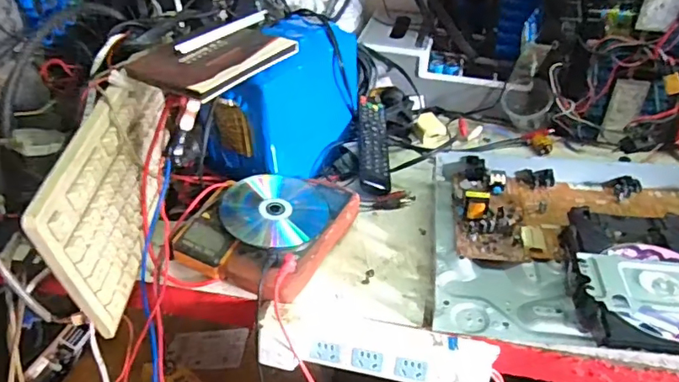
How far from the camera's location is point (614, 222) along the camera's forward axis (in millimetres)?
565

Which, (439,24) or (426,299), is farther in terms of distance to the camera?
(439,24)

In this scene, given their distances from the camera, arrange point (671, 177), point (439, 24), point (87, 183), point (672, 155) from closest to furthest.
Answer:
point (87, 183), point (671, 177), point (672, 155), point (439, 24)

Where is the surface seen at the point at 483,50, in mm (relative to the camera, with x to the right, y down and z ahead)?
(220, -216, 815)

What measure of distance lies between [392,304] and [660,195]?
0.365 metres

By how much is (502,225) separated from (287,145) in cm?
25.9

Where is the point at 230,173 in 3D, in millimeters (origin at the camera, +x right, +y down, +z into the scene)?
(-136, -22, 666)

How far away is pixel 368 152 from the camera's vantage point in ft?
2.212

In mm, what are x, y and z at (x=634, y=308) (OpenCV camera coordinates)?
(258, 103, 465)

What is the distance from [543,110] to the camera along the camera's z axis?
0.735m

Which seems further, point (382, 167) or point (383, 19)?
point (383, 19)

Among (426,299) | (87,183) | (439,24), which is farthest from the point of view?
(439,24)

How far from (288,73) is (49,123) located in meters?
0.326

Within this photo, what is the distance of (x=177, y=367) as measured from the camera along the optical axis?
0.804 meters

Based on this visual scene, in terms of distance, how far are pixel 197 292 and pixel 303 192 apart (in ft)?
0.519

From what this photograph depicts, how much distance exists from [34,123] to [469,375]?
1.889ft

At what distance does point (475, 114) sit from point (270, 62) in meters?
0.379

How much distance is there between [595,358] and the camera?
0.479 meters

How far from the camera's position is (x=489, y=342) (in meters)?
0.496

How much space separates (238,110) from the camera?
59.4cm

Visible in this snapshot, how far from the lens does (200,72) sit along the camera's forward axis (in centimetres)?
52.7

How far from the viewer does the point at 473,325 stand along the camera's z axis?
505 millimetres

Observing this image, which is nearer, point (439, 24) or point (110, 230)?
point (110, 230)
